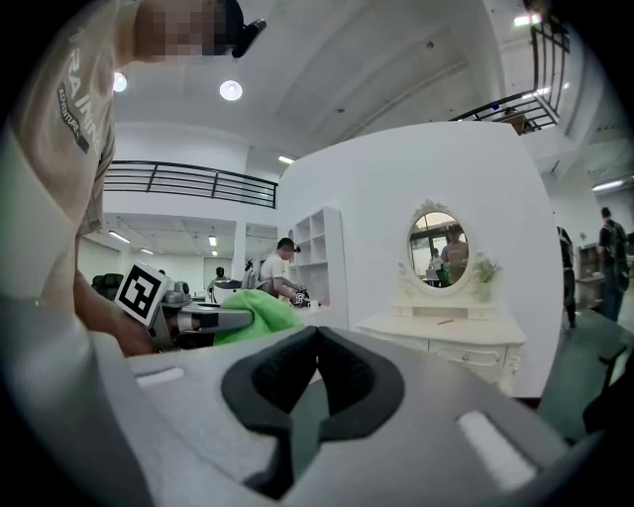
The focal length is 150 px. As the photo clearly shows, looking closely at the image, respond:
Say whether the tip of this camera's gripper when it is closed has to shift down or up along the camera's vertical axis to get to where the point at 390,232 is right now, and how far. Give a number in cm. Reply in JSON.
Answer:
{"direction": "up", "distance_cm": 23.3}

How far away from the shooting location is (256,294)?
225mm

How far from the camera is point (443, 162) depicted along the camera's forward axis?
3.044 ft

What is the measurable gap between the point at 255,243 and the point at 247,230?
572mm

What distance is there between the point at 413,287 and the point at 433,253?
1.086 ft

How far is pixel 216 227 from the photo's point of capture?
11.465 ft

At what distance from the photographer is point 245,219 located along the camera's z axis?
3.244 metres

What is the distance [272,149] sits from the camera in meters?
4.003

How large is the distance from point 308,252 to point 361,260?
31.71 inches

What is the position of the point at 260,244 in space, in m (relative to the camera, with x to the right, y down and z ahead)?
(-1.766, -0.213, 4.447)

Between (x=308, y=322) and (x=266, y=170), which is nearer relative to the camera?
(x=308, y=322)

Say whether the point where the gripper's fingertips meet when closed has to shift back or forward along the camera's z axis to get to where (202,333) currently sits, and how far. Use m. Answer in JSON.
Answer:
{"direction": "forward", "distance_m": 0.050}

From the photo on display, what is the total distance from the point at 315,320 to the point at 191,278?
543.4 centimetres

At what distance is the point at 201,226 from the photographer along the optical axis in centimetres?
336.9

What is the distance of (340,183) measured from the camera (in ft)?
6.404

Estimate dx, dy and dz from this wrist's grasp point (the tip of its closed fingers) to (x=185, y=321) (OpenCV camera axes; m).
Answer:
(-0.159, 0.036, 0.035)

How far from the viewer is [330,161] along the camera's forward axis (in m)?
2.144

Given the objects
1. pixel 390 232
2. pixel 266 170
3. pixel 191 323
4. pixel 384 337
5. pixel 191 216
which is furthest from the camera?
pixel 266 170

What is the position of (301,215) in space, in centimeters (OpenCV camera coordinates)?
(-28.2, -65.6, 268.6)

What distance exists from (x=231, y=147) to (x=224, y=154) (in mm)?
399

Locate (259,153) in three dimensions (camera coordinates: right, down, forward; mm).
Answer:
(-1860, -3121, 4119)

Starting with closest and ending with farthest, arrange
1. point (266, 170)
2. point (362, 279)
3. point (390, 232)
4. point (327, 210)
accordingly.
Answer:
point (390, 232) → point (362, 279) → point (327, 210) → point (266, 170)

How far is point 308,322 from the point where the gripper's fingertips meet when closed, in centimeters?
144.8

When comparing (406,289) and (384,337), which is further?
(406,289)

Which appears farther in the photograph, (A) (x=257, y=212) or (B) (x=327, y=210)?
(A) (x=257, y=212)

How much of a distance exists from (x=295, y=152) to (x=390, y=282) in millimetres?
4713

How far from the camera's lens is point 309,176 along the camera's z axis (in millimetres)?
2593
